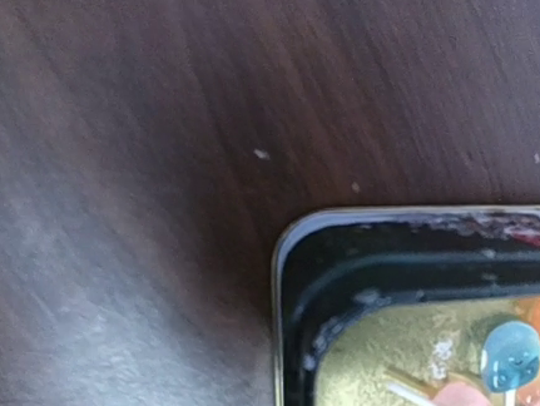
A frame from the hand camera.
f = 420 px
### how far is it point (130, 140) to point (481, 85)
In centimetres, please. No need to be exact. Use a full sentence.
Measured in 3D, the distance from point (130, 140) to point (481, 85) is 10 cm.

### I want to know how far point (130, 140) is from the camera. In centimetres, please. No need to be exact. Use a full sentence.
The range from the camera to point (130, 140) is 10 cm.

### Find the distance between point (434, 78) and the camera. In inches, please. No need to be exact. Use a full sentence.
The distance from the camera to point (434, 78) is 4 in.

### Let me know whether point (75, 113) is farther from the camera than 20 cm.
no

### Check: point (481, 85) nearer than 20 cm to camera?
yes

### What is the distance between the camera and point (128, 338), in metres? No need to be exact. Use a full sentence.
The camera is separated from point (128, 338) by 0.11 m.

